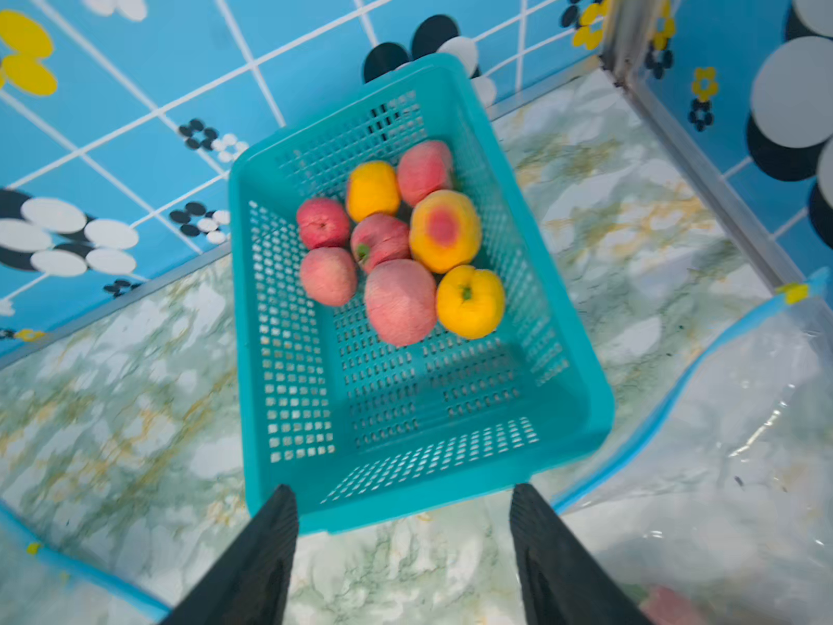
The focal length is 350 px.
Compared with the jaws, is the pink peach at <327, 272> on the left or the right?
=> Left, as far as I can tell.
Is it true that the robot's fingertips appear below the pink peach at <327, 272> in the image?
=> Yes.
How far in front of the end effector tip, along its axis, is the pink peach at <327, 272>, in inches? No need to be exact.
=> Looks like 11 in.
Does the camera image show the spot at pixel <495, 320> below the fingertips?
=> No.
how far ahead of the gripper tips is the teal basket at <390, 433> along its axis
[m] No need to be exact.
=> Roughly 0.19 m.
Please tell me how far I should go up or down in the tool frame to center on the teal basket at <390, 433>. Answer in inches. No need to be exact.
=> Go 7 in down.
